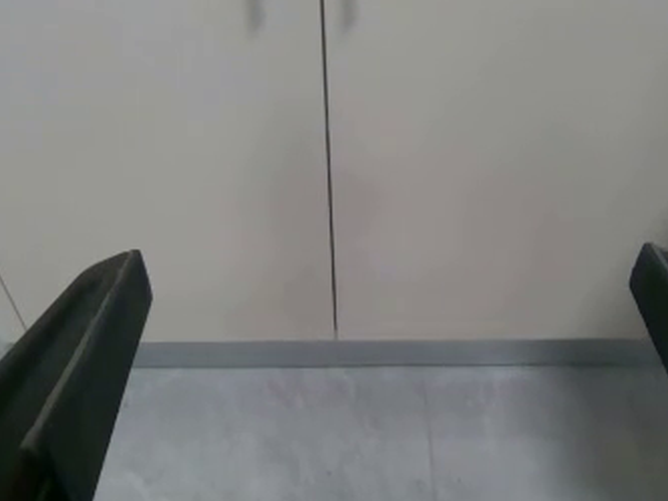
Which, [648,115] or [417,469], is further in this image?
[417,469]

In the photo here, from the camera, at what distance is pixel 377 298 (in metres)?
0.838

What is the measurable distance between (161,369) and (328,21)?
64.6 cm

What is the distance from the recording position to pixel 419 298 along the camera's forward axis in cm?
83.5

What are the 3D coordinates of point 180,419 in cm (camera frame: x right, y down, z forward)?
(-22.9, 25.2, 95.8)

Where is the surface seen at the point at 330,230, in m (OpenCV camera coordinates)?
(-0.004, -0.023, 0.763)

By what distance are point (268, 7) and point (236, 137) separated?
0.140 meters

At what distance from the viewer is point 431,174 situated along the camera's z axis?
70.6 cm

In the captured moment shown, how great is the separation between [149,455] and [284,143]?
504 mm

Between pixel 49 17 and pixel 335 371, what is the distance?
62.8cm

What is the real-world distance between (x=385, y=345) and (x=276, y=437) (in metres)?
0.215

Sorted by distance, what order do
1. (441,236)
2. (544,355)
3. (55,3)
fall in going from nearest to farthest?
(55,3), (441,236), (544,355)

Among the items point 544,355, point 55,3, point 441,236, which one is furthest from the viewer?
point 544,355

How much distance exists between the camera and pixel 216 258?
2.610 ft

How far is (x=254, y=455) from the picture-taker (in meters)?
0.896

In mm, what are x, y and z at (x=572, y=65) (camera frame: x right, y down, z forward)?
(224, -174, 620)

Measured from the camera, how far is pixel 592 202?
28.49 inches

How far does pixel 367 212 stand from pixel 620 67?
0.963ft

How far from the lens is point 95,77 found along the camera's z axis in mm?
644

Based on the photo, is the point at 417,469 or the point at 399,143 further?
the point at 417,469

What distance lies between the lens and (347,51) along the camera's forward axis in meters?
0.619

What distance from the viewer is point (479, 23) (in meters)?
0.598

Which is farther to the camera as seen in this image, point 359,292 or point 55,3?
point 359,292
